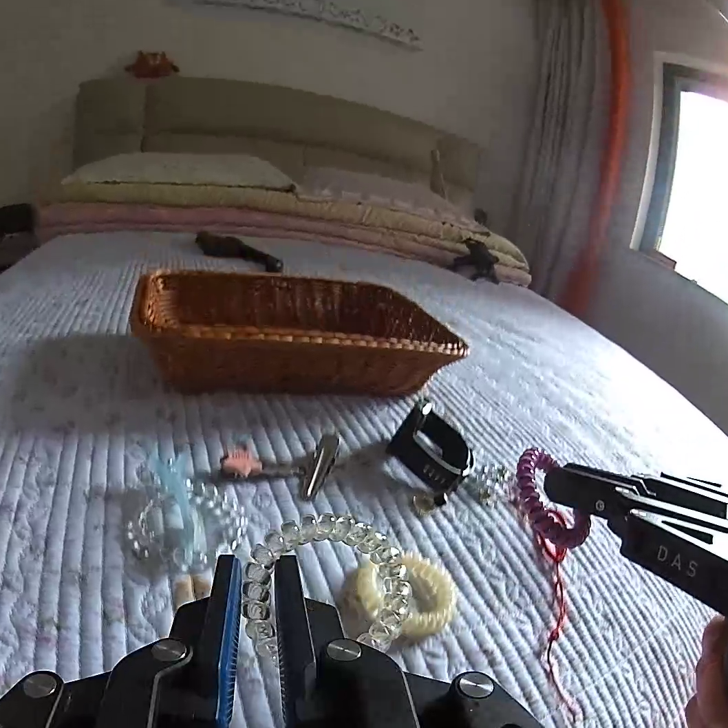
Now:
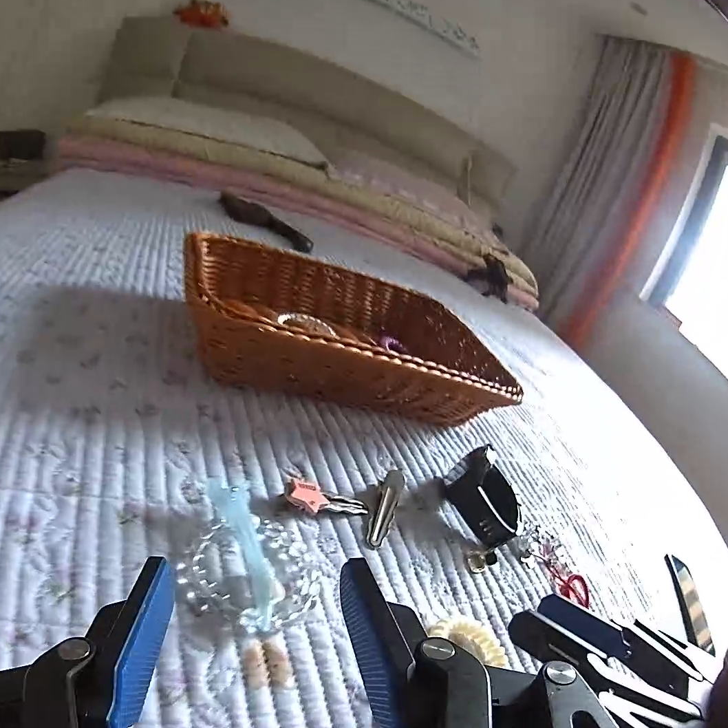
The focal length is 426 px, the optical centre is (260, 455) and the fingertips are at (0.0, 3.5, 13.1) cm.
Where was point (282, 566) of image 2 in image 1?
[217, 519]
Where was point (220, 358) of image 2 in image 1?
[171, 370]
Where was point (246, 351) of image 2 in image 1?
[192, 360]
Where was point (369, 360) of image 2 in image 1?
[307, 345]
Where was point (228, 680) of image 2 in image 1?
[160, 606]
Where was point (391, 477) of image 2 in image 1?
[325, 440]
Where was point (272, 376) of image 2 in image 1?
[222, 378]
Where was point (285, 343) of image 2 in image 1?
[226, 347]
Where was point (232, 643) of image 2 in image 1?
[166, 577]
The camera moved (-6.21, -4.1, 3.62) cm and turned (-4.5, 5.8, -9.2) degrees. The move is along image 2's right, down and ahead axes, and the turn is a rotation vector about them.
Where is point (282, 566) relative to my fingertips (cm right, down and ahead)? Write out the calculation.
Match in image 1: (217, 519)
Lens distortion: small
Corrected for the turn = (217, 519) rotated by (4.5, -5.8, 9.2) degrees = (166, 475)
Disparity in x = 166 − 282 = -116 px
Pixels from centre = 166 − 260 = -94 px
Depth = (focal length × move right − pixels from centre × move ahead) / disparity = (426 × (-6.21) − (-94) × 3.62) / (-116) = (-2645.46 − (-340.28)) / (-116) = -2305.18 / (-116) = 19.9 cm
Right of the camera = (x − centre x) × depth / focal length = (282 − 260) × 19.9 / 426 = 1.0 cm
Down from the camera = (y − centre y) × depth / focal length = (566 − 455) × 19.9 / 426 = 5.2 cm
Offset = (right, down, depth) − fingertips = (1.0, 5.2, 19.9) − (0.0, 3.5, 13.1) = (1.0, 1.7, 6.8) cm
Is that point where the fingertips would close? no
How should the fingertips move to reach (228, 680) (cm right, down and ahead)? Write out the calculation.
Match in image 1: (160, 606)
Lens distortion: noticeable, but triangulation still works here
Corrected for the turn = (160, 606) rotated by (4.5, -5.8, 9.2) degrees = (96, 552)
Disparity in x = 96 − 228 = -132 px
Pixels from centre = 96 − 260 = -164 px
Depth = (focal length × move right − pixels from centre × move ahead) / disparity = (426 × (-6.21) − (-164) × 3.62) / (-132) = (-2645.46 − (-593.68)) / (-132) = -2051.78 / (-132) = 15.5 cm
Right of the camera ≈ -1.3 cm
Down from the camera ≈ 9.1 cm
Offset = (right, down, depth) − fingertips = (-1.3, 9.1, 15.5) − (0.0, 3.5, 13.1) = (-1.3, 5.6, 2.4) cm
Is that point where the fingertips would close? no
